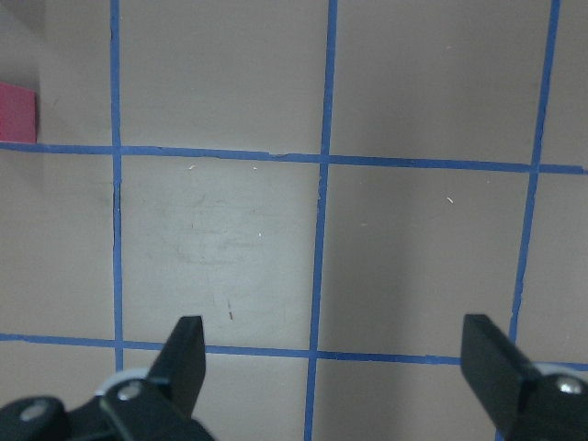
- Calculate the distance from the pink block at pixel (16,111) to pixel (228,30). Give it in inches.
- 9.6in or so.
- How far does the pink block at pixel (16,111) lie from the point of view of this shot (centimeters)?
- Around 45.9cm.
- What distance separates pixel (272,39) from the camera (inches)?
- Looks like 18.7in.
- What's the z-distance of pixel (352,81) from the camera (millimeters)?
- Depth: 481mm.
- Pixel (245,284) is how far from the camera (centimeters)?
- Roughly 51.7cm from the viewpoint.
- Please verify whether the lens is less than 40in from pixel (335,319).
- Yes.
